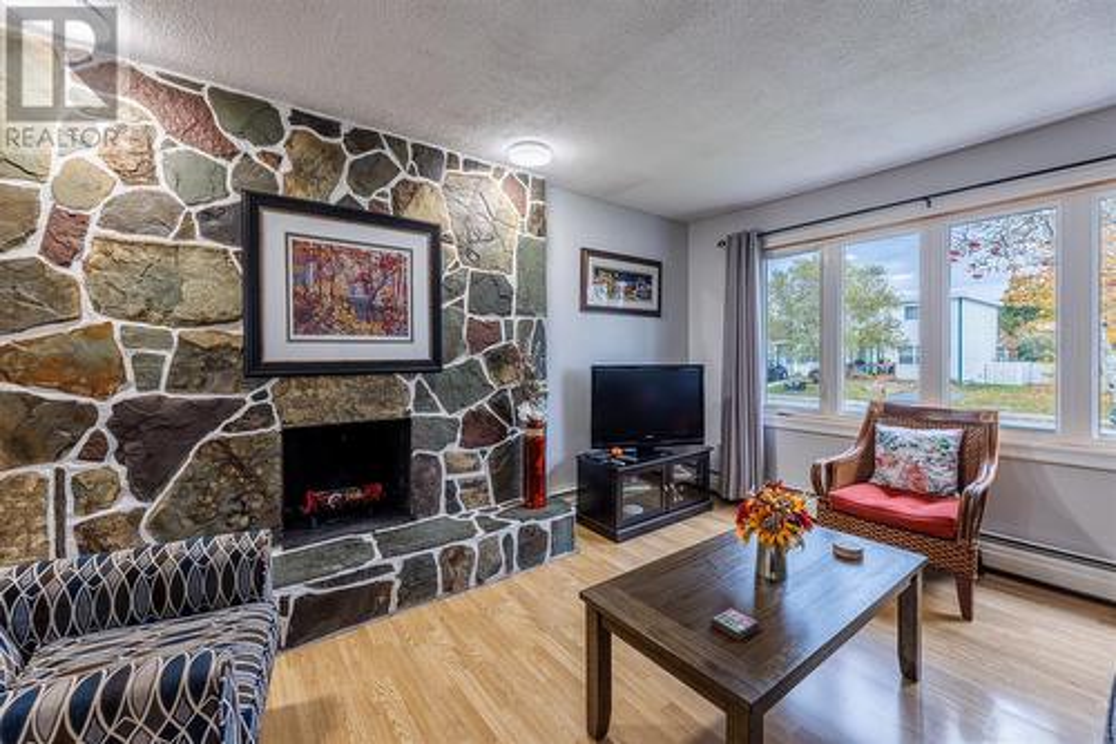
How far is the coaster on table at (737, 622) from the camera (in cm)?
138.7
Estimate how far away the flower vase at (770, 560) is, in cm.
169.5
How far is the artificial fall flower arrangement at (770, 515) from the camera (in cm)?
169.6
